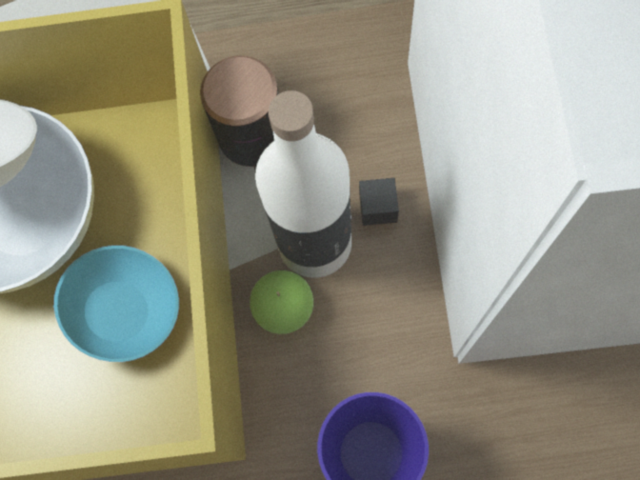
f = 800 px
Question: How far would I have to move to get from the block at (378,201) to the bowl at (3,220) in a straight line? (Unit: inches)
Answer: 15.6 inches

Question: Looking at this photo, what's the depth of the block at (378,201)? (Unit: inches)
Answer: 31.5 inches

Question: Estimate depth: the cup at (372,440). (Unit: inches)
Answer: 30.1 inches

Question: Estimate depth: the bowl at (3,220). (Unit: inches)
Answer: 33.3 inches

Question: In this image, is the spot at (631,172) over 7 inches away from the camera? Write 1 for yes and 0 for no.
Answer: 1

